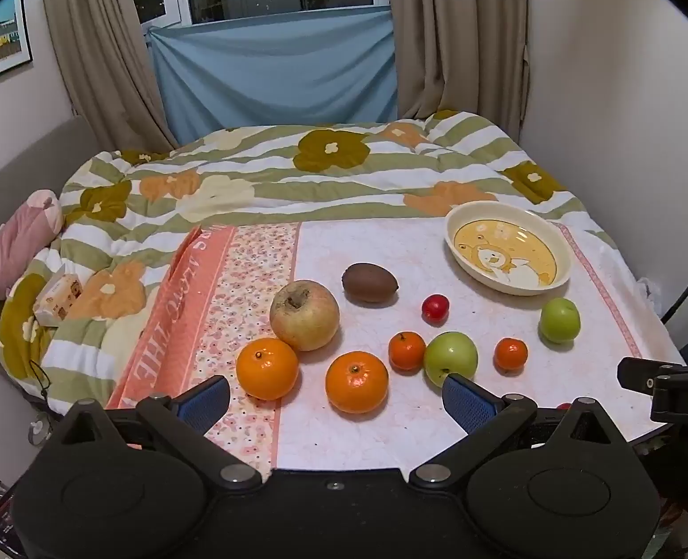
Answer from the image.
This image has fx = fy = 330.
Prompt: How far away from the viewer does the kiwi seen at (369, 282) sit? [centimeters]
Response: Estimated at 37.9 centimeters.

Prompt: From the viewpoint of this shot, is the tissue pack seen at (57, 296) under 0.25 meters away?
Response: nope

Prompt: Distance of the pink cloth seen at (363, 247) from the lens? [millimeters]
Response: 472 millimeters.

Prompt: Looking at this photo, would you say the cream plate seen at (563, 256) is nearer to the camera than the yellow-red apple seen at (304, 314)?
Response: nope

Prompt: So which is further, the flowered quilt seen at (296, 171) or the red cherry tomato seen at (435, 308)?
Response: It's the flowered quilt.

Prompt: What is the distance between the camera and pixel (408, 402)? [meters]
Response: Looks like 0.301 meters.

